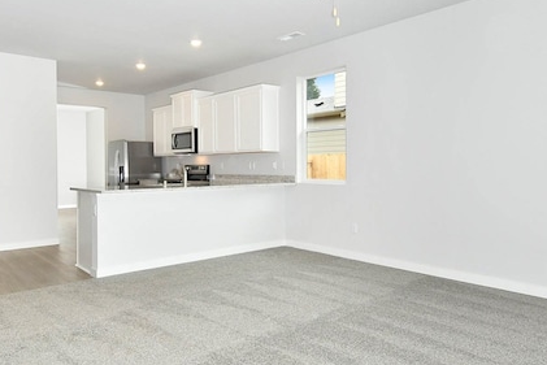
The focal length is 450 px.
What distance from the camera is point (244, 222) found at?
578 cm

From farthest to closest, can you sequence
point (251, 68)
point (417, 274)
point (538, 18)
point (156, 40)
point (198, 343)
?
point (251, 68), point (156, 40), point (417, 274), point (538, 18), point (198, 343)

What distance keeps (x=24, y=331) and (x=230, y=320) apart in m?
1.40

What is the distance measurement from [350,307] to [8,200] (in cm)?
487

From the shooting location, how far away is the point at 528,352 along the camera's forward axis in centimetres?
269

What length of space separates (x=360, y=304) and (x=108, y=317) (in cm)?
194

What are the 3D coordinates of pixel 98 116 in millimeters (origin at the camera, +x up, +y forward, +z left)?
(1741, 11725, 4577)

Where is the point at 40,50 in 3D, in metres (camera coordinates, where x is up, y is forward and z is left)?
(1.70, 5.73, 2.98)

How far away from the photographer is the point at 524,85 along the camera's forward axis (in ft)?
12.4

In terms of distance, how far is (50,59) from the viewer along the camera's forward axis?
20.3 feet

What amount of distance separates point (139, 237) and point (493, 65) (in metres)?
3.88

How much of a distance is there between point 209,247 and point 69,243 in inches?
96.2

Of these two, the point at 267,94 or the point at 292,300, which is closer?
the point at 292,300

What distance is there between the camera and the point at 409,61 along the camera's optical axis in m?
4.63

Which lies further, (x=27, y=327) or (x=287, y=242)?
(x=287, y=242)

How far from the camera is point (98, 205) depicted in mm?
4509

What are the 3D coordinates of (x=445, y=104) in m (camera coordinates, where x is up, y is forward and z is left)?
(0.77, 4.35, -1.69)

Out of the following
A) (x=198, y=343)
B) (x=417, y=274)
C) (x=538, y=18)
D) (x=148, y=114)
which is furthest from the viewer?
(x=148, y=114)

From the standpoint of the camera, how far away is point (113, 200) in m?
4.64

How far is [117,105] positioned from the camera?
889 cm

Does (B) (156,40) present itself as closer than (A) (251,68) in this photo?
Yes

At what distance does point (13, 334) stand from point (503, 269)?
12.8ft

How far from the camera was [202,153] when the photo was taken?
23.8ft
